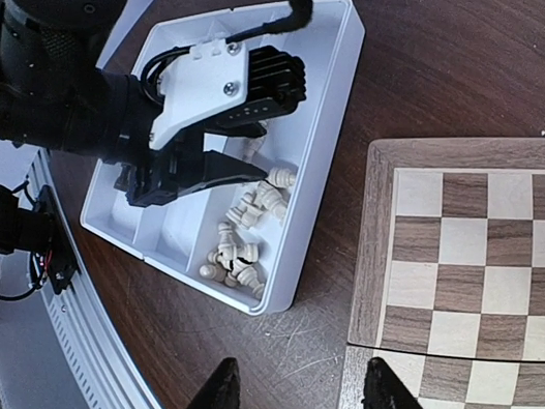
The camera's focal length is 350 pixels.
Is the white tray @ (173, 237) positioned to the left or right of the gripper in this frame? Left
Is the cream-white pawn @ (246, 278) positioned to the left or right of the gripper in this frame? Left
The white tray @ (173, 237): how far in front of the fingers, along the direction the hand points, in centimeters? Around 22.4 cm
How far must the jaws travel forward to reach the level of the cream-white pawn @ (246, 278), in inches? Around 6.1 in
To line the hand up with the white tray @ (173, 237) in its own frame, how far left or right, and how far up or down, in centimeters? 12.6 cm to the left / 9.3 cm down
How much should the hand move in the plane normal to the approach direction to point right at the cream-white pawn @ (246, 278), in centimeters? 4.2 cm to the left / 8.7 cm down
